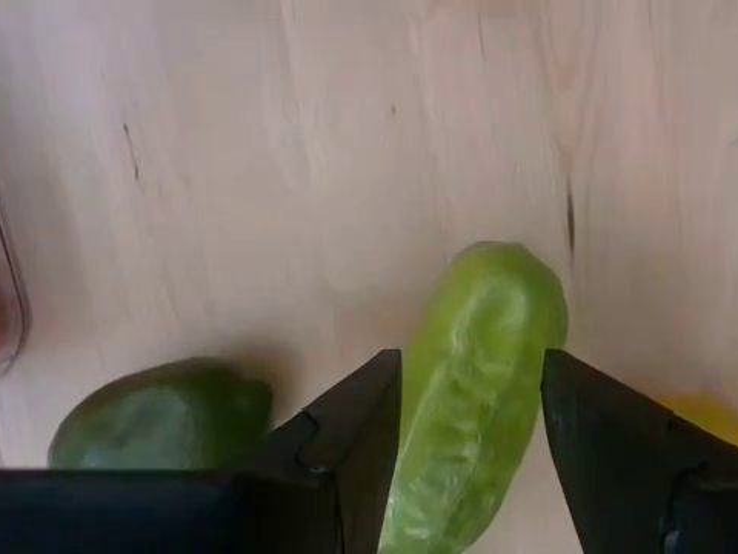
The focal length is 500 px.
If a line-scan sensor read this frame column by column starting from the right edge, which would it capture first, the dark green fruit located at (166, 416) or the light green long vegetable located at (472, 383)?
The light green long vegetable.
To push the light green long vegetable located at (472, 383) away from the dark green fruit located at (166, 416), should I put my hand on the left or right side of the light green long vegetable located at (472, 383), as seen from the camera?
Left.
